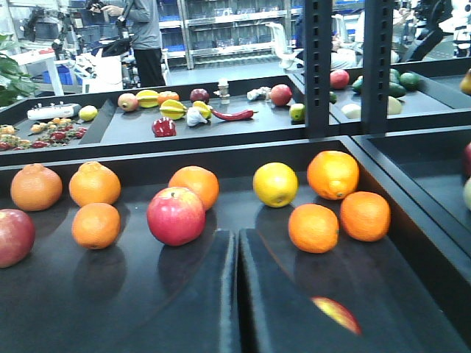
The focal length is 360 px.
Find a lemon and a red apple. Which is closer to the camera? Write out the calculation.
Lemon: at (275, 183), depth ≈ 65.9 cm
Red apple: at (175, 209), depth ≈ 57.4 cm
Compare the depths: 57.4 < 65.9
Closer to the camera: red apple
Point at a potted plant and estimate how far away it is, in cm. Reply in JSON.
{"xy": [17, 84], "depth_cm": 227.9}
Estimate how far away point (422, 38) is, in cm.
245.9
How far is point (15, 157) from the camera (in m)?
0.937
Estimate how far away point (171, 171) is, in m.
0.839
